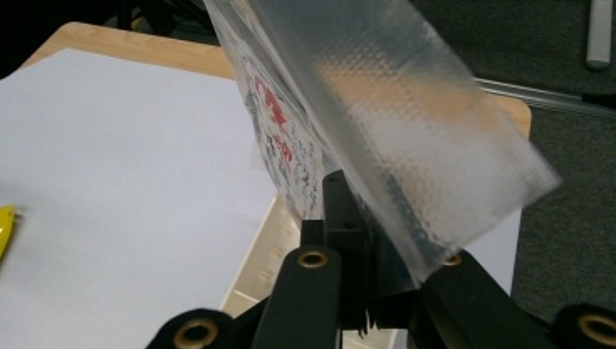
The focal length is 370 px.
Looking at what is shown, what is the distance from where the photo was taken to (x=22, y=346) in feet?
1.231

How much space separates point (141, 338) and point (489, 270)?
0.341 meters

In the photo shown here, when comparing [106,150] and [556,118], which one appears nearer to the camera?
[106,150]

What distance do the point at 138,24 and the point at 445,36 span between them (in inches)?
50.69

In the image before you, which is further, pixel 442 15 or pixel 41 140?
pixel 442 15

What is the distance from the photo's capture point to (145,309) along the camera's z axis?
0.375m

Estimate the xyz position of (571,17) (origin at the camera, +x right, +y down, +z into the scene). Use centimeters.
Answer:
(103.2, -61.5, 136.7)

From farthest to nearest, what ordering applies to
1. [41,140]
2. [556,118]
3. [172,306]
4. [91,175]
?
[556,118] > [41,140] > [91,175] > [172,306]

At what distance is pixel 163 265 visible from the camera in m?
0.395

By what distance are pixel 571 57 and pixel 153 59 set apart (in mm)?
1402

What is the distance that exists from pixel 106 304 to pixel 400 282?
39.9 cm

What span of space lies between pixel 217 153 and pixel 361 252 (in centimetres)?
40.4

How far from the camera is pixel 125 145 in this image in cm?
49.0

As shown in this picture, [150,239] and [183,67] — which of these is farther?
[183,67]

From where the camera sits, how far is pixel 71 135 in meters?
0.514

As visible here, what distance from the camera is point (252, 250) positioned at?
33.5 centimetres

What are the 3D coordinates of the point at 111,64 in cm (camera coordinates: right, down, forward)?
(-30.5, -17.1, 57.9)

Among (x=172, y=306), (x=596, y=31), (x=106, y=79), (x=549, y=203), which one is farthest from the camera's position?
(x=596, y=31)

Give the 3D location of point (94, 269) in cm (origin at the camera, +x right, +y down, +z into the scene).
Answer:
(-23.1, 10.3, 40.6)

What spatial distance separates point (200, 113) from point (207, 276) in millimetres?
224

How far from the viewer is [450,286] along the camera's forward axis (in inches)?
2.54

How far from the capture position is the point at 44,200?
463 mm

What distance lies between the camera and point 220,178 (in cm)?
44.0
